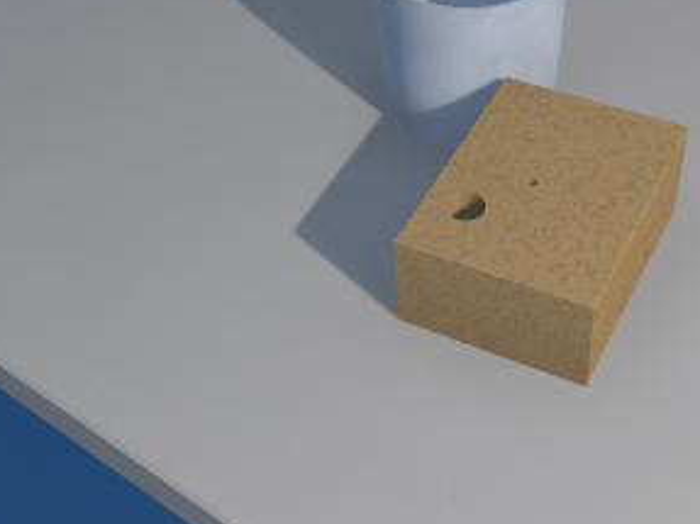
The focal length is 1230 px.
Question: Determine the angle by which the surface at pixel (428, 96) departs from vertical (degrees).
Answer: approximately 3 deg

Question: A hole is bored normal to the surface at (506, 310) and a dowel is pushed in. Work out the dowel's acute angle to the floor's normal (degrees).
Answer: approximately 90 deg

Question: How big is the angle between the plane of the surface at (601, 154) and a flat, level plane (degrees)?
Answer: approximately 0 deg

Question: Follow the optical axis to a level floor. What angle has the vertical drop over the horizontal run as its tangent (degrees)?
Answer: approximately 47 deg

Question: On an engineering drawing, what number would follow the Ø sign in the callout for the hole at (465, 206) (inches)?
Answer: approximately 0.7 inches

